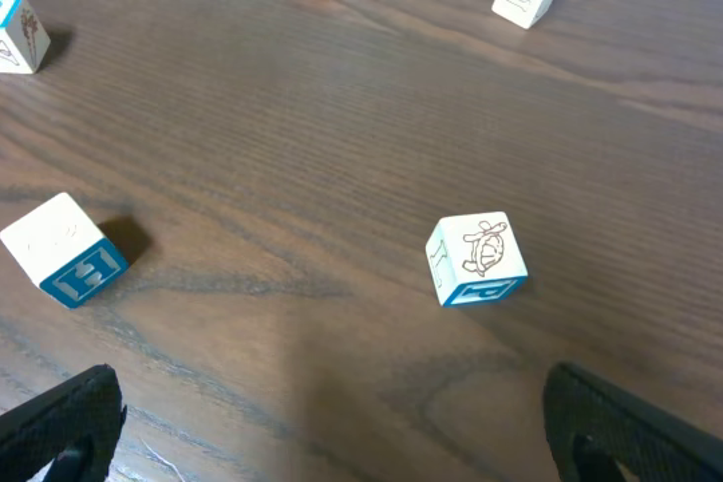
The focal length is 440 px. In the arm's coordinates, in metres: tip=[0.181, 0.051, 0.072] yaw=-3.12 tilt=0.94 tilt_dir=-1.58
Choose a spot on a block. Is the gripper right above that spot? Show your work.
Block: pixel (71, 261)
Spot straight below the gripper: (316, 435)
Gap right in the picture ≈ -0.097 m
Gap up in the picture ≈ 0.057 m
Picture right, in the arm's axes = (cos(yaw), sin(yaw)) = (cos(-3.12), sin(-3.12)) = (-1.000, -0.022)
Picture up, in the arm's axes = (-sin(yaw), cos(yaw)) = (0.022, -1.000)
Move = gap right × picture right + gap up × picture up = -0.097 × (-1.000, -0.022) + 0.057 × (0.022, -1.000) = (0.098, -0.055) m
Goal = tip + move = (0.181, 0.051) + (0.098, -0.055) = (0.279, -0.004) m
Length of the move = √(0.098² + (-0.055)²) = 0.112 m
Lined up (within 0.02 m)? 0.112 ≥ 0.02, so no
